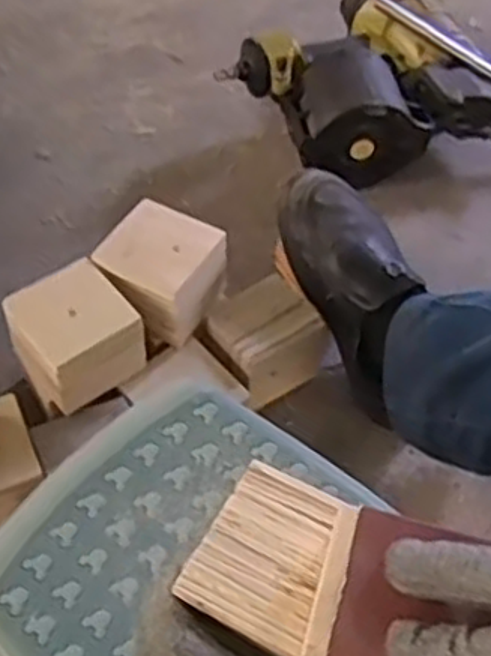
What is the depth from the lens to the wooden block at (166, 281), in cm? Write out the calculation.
Edges: (118, 223), (208, 307)
Physical size across the line of sight ≈ 12.1 cm
Size in pixels = √((208 - 118)² + (307 - 223)²) = 123 px
Focal length ≈ 900 px
Depth = focal length · physical size / size in pixels = 900 · 12.1 / 123 = 88.5 cm
